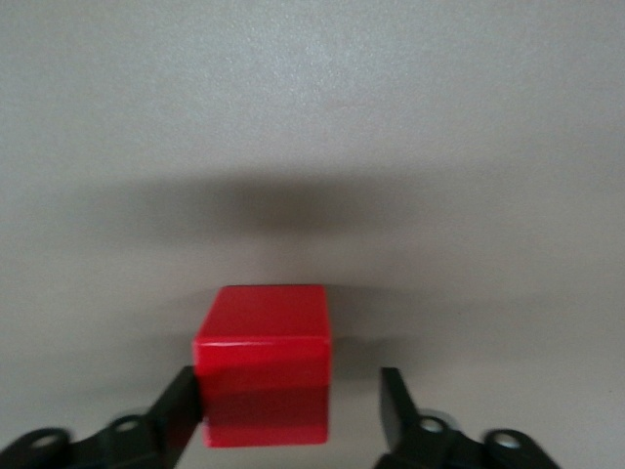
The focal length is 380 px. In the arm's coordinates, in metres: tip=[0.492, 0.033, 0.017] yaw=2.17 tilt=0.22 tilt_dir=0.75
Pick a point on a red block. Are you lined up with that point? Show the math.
Red block: at (264, 367)
Spot straight below the gripper: (291, 381)
Error right in the image ≈ -0.009 m
Error up in the image ≈ 0.024 m
Image right, in the arm's axes = (cos(yaw), sin(yaw)) = (cos(2.17), sin(2.17)) = (-0.564, 0.826)
Image up, in the arm's axes = (-sin(yaw), cos(yaw)) = (-0.826, -0.564)
Move = error right × image right + error up × image up = -0.009 × (-0.564, 0.826) + 0.024 × (-0.826, -0.564) = (-0.015, -0.021) m
Target = tip + move = (0.492, 0.033) + (-0.015, -0.021) = (0.477, 0.012) m
Distance to move = √((-0.015)² + (-0.021)²) = 0.026 m
Lined up (within 0.02 m)? 0.026 ≥ 0.02, so no
